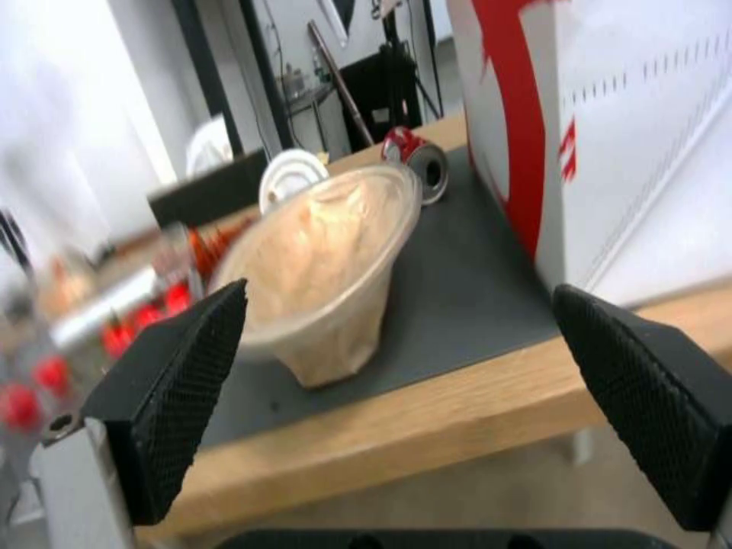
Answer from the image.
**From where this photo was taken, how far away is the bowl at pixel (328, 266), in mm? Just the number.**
329

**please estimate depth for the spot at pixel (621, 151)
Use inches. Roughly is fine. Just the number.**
7

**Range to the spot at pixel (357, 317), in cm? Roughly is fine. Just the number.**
23

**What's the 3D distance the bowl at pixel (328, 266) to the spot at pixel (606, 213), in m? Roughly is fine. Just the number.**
0.21

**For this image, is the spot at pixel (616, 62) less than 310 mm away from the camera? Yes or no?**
yes

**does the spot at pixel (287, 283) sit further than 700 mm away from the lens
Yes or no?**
no

